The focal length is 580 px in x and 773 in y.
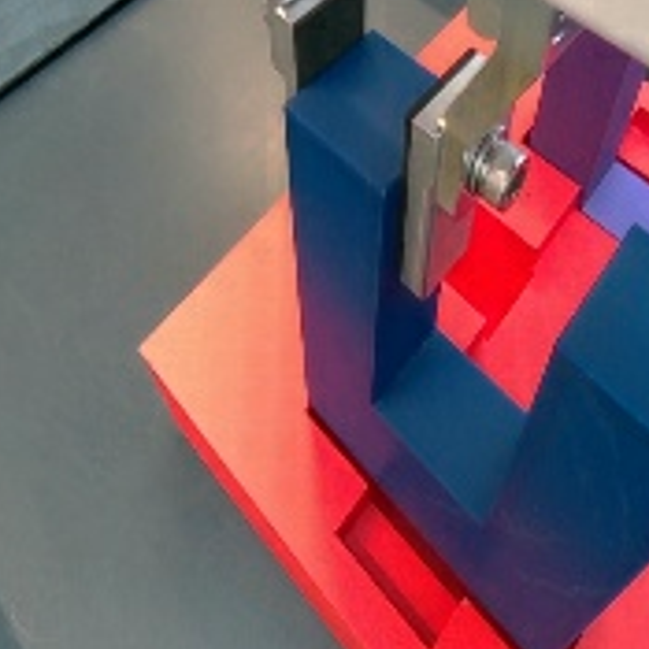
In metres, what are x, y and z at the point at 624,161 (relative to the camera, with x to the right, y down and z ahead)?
(0.139, -0.057, 0.261)

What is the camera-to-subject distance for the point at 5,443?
276 millimetres

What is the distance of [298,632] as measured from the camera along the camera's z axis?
23.1 centimetres

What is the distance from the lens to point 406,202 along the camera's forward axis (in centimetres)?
13.2

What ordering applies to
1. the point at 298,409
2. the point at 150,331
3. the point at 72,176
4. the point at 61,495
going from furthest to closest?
the point at 72,176 > the point at 150,331 > the point at 61,495 > the point at 298,409

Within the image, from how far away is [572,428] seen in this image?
11.3cm

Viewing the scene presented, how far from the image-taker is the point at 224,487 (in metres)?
0.253

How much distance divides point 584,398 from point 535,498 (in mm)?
33

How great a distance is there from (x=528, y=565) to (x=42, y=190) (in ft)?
1.011

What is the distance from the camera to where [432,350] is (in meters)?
0.187

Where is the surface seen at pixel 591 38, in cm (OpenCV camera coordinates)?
(9.8, -7.8, 20.7)

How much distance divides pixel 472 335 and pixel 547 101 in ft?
0.271

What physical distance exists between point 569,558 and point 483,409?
5.2 centimetres

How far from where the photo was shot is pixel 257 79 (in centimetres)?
36.5

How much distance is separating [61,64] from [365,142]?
32.9 cm

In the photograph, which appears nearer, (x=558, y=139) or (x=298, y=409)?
(x=298, y=409)

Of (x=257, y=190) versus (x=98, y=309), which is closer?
(x=98, y=309)

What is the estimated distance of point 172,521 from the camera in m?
0.254

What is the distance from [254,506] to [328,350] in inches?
2.15

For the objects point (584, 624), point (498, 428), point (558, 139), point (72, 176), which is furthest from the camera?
point (72, 176)

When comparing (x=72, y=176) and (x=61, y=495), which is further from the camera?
(x=72, y=176)

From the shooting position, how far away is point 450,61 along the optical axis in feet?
0.918

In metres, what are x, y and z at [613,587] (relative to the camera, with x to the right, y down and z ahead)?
(0.064, 0.043, 0.124)
